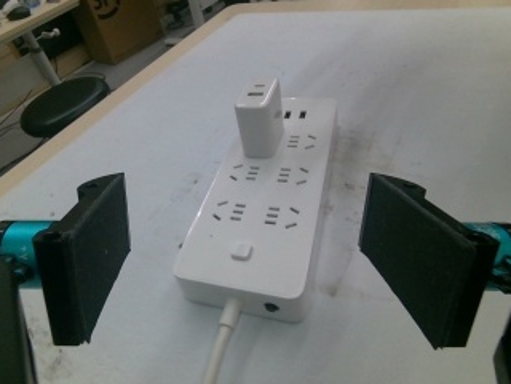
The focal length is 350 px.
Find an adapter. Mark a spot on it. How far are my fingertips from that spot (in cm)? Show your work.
Where the fingertips would meet: at (243, 215), depth ≈ 11.4 cm
Adapter: at (259, 117), depth ≈ 26.4 cm
Forward = object depth − fingertip depth = 26.4 − 11.4 = 15.0 cm
Right of the fingertips ≈ 2.5 cm
Down from the fingertips ≈ -6.4 cm
Distance = √(forward² + right² + down²) = √(15.0² + 2.5² + (-6.4)²) = 16.5 cm
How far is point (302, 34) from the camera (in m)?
0.527
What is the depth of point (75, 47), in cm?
254.3
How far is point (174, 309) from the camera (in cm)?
24.2
